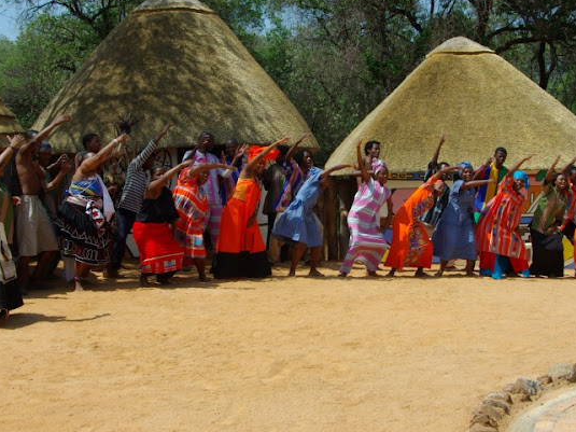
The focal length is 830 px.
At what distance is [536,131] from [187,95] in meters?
5.99

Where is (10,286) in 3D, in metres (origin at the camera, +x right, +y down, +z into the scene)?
(-2.47, 0.62, 7.40)

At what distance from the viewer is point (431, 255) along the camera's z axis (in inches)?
424

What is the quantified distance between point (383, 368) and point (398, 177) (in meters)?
8.36

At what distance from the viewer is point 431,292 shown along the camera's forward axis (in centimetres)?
949

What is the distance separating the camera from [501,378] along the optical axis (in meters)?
5.91

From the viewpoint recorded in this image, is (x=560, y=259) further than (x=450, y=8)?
No

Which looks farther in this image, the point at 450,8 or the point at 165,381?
the point at 450,8

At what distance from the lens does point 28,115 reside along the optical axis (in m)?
25.0

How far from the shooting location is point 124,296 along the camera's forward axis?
896 centimetres

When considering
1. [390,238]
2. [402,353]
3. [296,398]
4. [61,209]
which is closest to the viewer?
[296,398]

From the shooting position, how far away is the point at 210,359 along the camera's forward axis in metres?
6.43

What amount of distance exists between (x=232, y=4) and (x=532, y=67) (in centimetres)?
1015

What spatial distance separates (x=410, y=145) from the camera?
14419 millimetres

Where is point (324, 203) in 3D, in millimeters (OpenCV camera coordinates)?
(569, -201, 12844)

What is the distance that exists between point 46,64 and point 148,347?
21176mm

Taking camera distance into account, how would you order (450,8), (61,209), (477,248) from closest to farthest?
(61,209)
(477,248)
(450,8)

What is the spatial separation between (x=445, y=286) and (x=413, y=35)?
1458cm

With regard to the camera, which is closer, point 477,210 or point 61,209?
point 61,209

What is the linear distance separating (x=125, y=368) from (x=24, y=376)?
713 millimetres

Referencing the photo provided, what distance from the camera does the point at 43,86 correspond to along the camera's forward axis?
1031 inches

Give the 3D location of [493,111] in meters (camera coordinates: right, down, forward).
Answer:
(3.67, -1.86, 14.67)

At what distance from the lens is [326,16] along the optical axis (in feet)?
74.1
